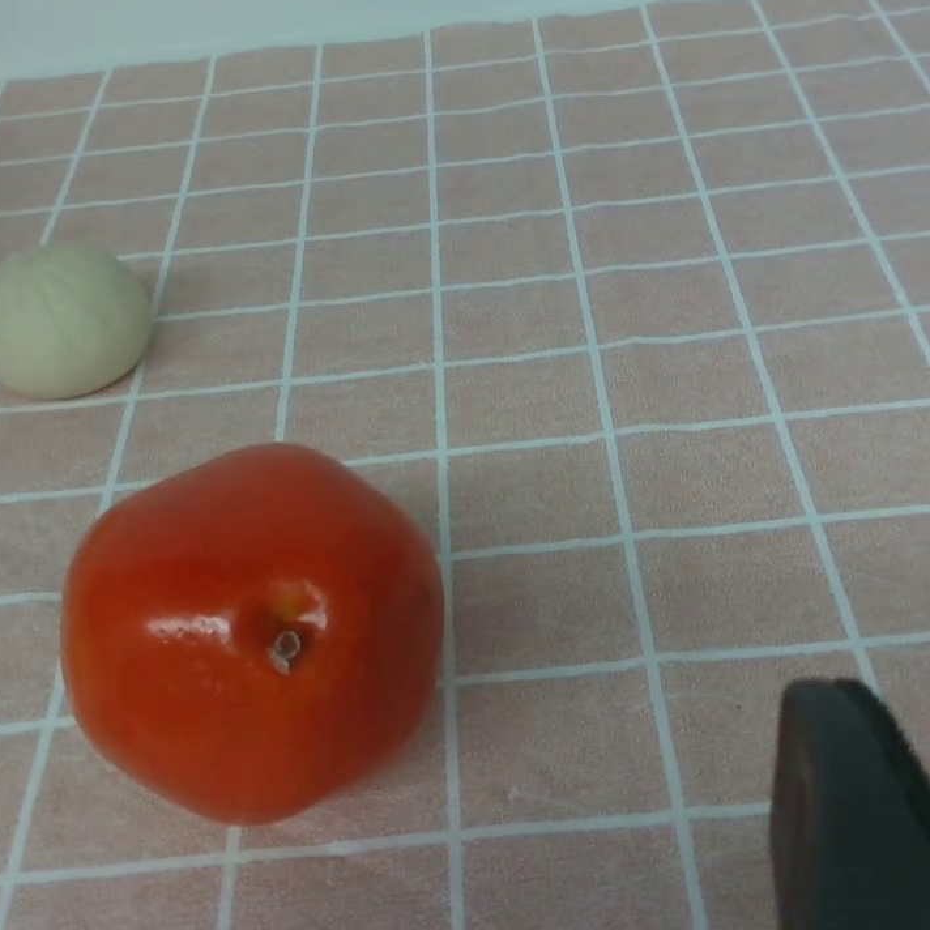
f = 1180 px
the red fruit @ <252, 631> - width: 0.078 m
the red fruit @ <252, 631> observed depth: 0.219 m
